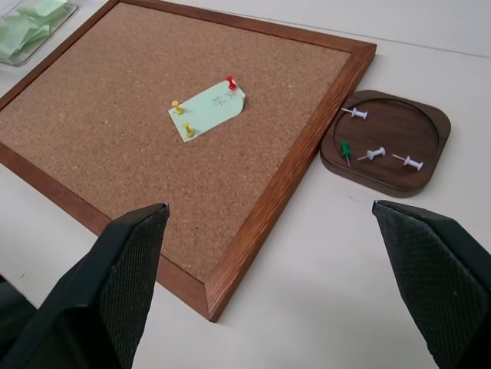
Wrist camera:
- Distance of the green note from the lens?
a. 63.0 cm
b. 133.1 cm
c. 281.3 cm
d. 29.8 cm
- d
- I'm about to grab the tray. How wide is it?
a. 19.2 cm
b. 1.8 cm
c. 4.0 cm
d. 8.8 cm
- d
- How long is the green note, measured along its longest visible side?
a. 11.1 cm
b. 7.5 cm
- b
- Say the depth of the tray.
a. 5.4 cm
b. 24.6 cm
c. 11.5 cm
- b
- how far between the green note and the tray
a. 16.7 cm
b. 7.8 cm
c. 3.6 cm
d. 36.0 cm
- a
